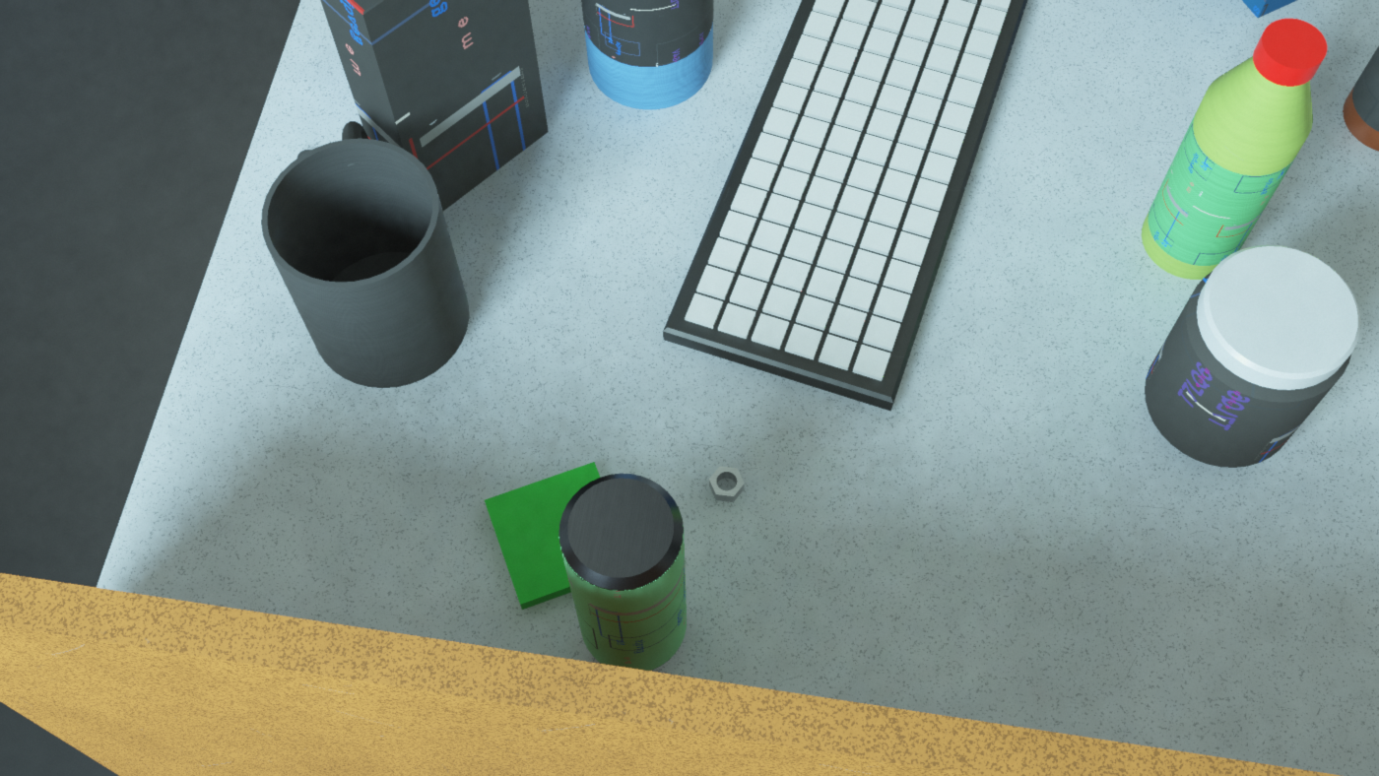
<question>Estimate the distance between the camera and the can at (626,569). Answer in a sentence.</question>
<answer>The photo places the can at (626,569) at a depth of 62.6 cm.</answer>
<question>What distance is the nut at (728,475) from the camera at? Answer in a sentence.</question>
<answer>Seen from the camera, the nut at (728,475) lies at a depth of 78.6 cm.</answer>
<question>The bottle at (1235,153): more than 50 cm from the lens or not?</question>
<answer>Yes.</answer>
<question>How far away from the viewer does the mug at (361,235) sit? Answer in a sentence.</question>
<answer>The mug at (361,235) lies at roughly 82.9 cm from the camera.</answer>
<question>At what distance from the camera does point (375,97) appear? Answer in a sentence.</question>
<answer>The distance between the lens and point (375,97) is 77.4 cm.</answer>
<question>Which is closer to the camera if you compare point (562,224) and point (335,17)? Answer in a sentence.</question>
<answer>Of point (562,224) and point (335,17), the lower depth value goes to point (335,17).</answer>
